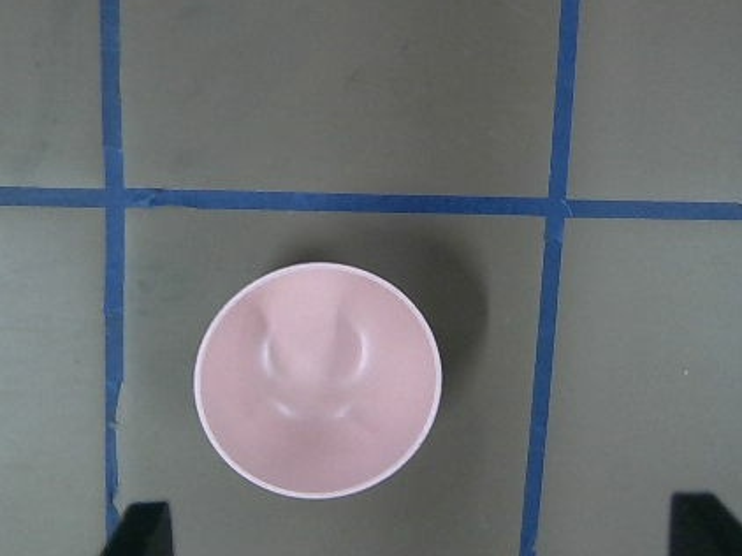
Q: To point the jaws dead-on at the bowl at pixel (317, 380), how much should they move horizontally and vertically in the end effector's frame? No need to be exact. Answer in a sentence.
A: The gripper should go 3 cm to the left and 6 cm down.
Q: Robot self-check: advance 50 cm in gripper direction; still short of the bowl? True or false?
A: False.
